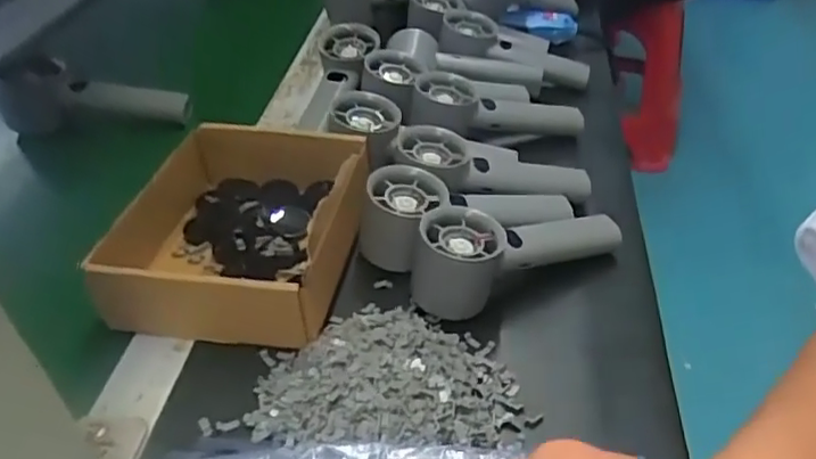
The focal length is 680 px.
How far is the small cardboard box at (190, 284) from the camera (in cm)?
47.2
